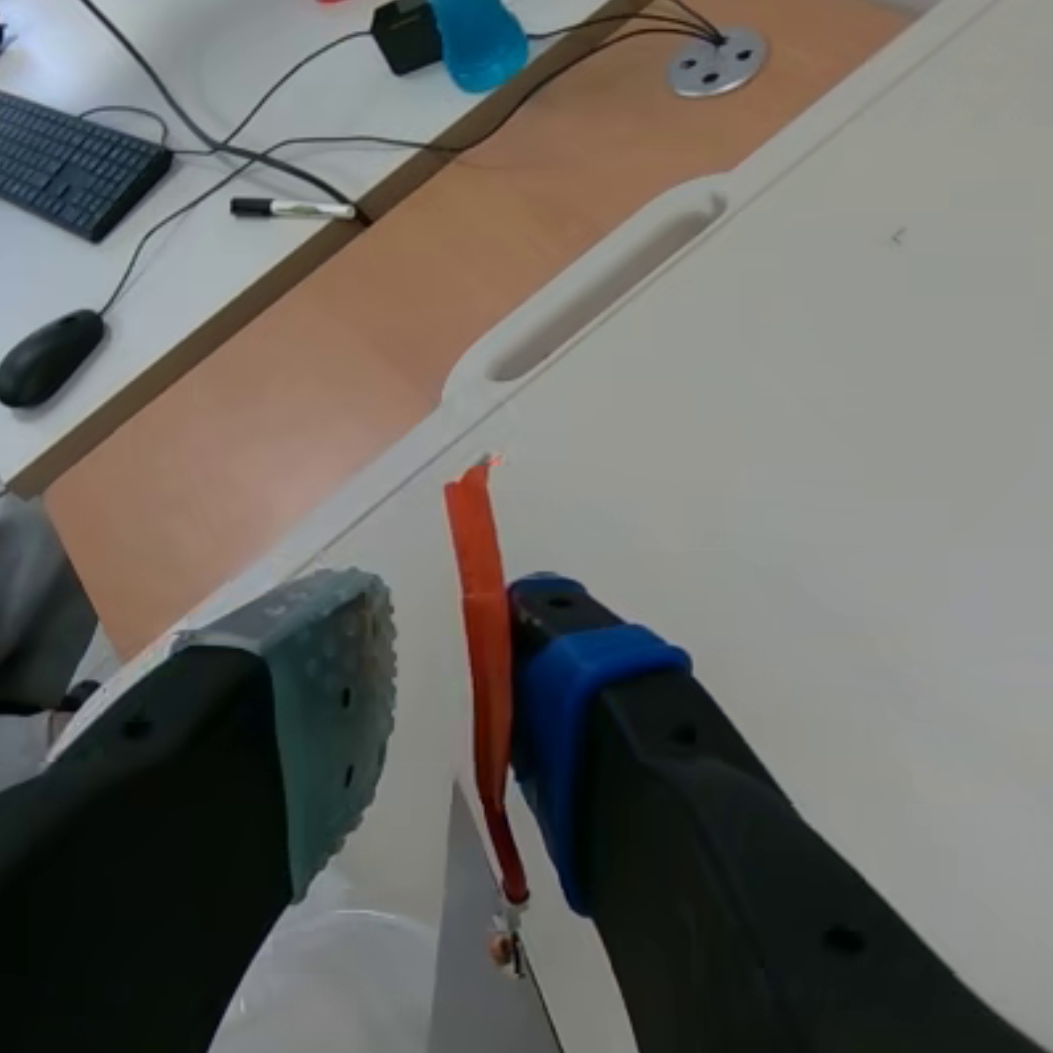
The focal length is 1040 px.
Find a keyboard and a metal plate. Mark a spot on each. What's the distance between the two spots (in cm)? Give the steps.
Keyboard: at (70, 170), depth ≈ 98.6 cm
Metal plate: at (705, 70), depth ≈ 75.0 cm
Difference in the image plane ≈ 57.3 cm
Depth difference = 98.6 - 75.0 = 23.6 cm
Straight-line distance = √(difference in the image plane² + depth difference²) = √(57.3² + 23.6²) = 62.0 cm
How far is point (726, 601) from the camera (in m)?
0.28
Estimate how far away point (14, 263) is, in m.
0.96
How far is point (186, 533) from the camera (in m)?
0.70
